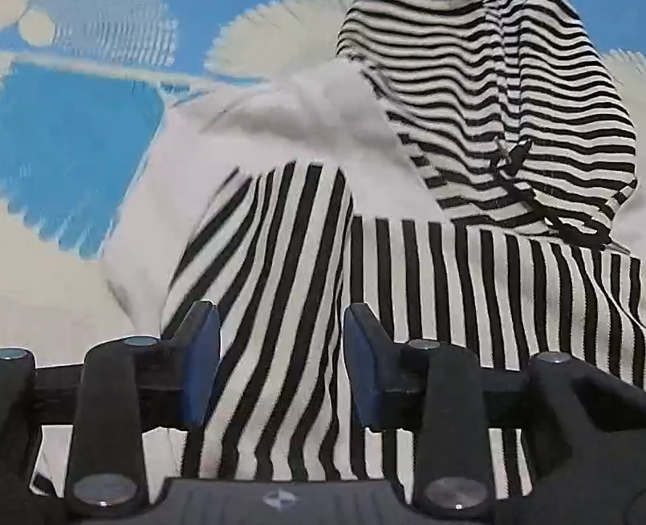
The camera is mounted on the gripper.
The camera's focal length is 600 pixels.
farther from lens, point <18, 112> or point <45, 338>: point <18, 112>
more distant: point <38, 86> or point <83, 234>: point <38, 86>
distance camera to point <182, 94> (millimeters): 400
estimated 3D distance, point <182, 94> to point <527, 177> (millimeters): 249
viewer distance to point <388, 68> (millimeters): 418
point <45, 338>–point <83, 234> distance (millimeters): 69
